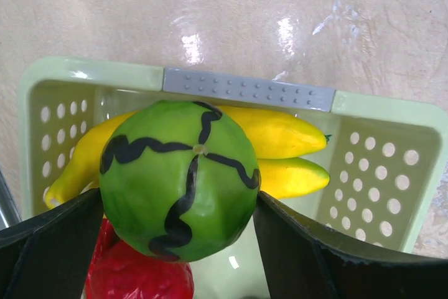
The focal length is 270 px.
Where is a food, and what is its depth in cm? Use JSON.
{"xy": [180, 180], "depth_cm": 10.3}
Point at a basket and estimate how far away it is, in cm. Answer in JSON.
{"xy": [384, 156], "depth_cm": 16.2}
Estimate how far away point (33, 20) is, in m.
0.190
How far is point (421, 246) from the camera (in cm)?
24.5
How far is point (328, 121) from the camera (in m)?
0.206
